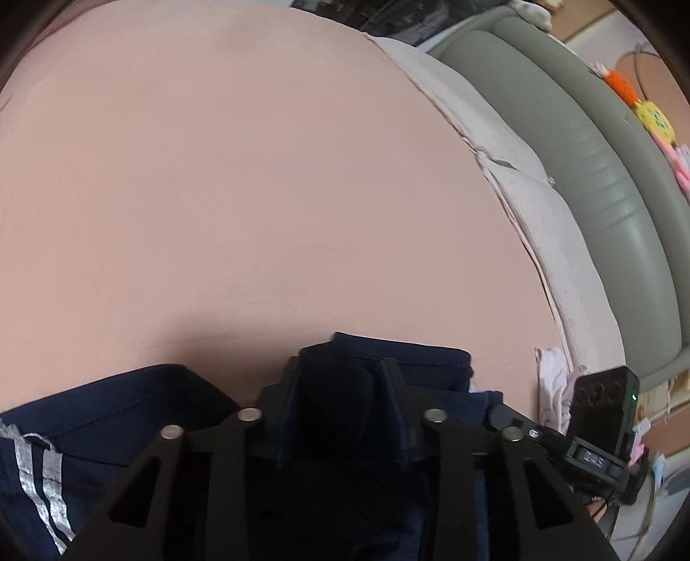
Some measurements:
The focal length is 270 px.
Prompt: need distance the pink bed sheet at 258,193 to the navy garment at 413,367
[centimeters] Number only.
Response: 14.1

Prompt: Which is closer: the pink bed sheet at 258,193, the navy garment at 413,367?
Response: navy garment

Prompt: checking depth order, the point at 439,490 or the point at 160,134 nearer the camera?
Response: point at 439,490

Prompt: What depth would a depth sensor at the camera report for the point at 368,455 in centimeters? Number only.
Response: 10.3

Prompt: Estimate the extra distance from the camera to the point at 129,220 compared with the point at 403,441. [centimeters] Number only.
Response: 4.1

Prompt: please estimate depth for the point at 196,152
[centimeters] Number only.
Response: 14.5

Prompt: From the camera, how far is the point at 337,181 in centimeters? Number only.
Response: 19.5

